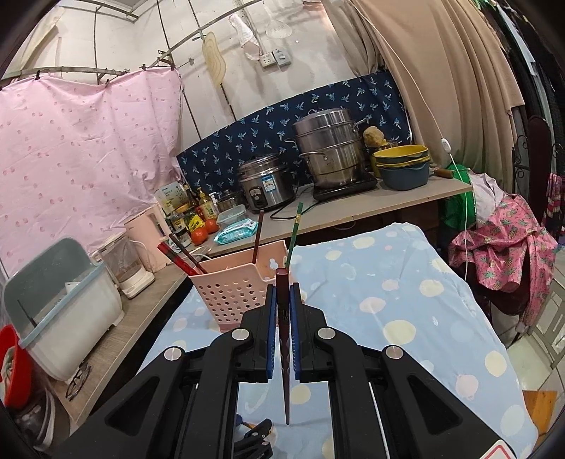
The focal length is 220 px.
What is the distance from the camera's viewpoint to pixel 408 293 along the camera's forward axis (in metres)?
0.35

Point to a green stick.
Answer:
(295,230)

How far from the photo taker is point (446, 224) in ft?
2.51

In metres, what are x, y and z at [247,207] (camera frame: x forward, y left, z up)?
(1.259, 0.213, 0.175)

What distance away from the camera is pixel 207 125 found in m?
1.28

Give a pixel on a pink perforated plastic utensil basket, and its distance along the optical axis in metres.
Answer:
[230, 293], 0.377 metres

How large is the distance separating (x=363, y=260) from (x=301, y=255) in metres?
0.18

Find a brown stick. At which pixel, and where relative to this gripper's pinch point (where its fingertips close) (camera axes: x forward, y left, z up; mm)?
[258,233], offset (264, 47, 44)

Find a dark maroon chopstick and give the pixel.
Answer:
(284,335)

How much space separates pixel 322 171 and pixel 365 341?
0.72 meters

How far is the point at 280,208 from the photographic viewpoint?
3.458 feet

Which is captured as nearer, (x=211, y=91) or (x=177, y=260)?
(x=177, y=260)

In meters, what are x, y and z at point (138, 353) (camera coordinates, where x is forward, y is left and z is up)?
(0.430, 0.389, -0.312)

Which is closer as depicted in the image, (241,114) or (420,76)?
(420,76)

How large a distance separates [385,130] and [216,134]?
0.98 m

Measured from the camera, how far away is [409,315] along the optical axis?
0.31m

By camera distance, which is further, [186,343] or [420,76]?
[420,76]

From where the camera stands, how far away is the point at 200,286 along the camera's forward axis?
0.38 metres

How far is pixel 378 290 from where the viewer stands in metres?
0.39

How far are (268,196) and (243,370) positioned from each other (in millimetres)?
991

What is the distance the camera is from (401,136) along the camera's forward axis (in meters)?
0.93
